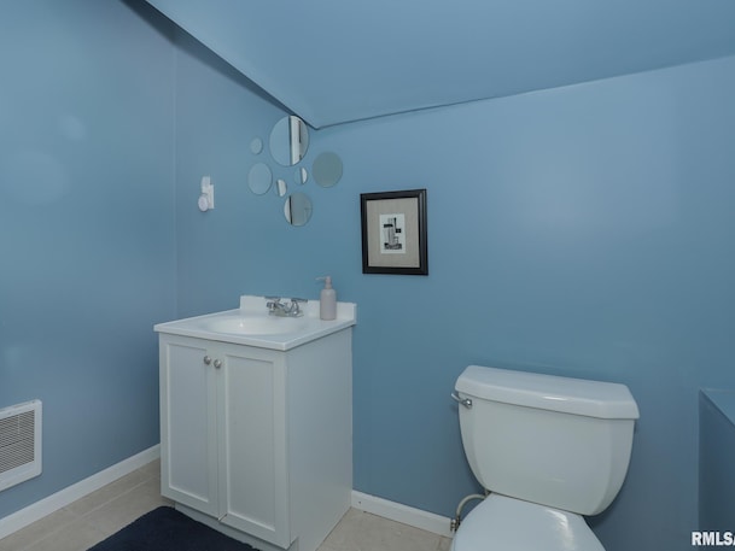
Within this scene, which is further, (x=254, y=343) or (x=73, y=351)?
(x=73, y=351)

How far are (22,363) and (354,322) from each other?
4.63 ft

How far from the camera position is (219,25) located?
1.35 m

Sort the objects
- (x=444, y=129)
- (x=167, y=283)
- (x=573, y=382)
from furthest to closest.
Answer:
(x=167, y=283)
(x=444, y=129)
(x=573, y=382)

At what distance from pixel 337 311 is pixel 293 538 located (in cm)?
87

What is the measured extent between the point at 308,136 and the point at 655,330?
5.19 ft

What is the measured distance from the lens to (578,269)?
128 centimetres

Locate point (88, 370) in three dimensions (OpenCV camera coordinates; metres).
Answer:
(-1.36, 0.47, 1.76)

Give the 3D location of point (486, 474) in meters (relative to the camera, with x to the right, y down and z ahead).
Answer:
(0.39, 0.65, 1.19)

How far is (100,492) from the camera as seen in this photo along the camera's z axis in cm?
176

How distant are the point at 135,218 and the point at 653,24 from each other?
229 centimetres

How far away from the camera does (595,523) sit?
1.28 metres

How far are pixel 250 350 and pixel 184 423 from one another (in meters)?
0.52

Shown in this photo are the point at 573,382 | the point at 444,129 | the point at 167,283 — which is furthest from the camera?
the point at 167,283

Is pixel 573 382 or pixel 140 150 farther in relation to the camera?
pixel 140 150

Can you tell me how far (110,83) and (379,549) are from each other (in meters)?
2.46

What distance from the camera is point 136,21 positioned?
1914 millimetres

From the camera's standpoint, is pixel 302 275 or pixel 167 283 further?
pixel 167 283

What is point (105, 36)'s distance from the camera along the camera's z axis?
1775 mm

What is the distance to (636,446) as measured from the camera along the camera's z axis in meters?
1.23

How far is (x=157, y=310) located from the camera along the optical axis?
2101 mm

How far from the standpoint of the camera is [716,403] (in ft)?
3.54

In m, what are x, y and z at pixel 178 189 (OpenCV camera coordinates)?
(-1.13, -0.51, 2.16)
